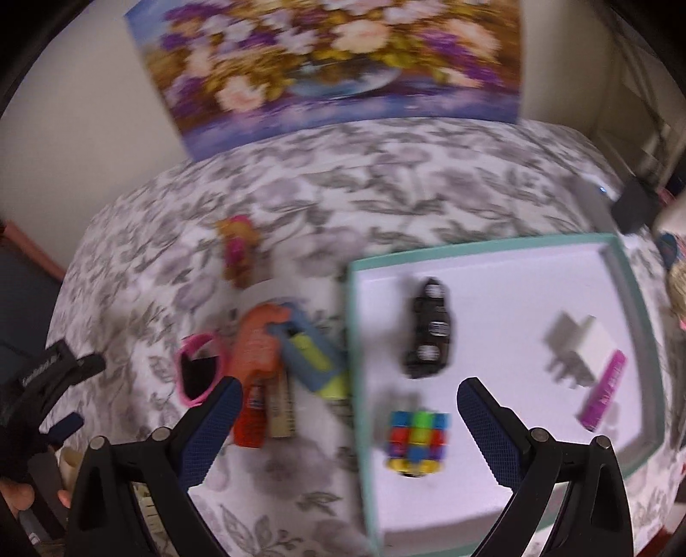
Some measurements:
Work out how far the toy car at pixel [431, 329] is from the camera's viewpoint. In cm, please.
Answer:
16.8 cm.
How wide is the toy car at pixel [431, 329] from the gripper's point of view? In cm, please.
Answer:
2.7 cm.
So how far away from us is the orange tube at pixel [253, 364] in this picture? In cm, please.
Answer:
16.5 cm.
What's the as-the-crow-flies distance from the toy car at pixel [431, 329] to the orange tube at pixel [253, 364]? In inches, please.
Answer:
4.7 in.
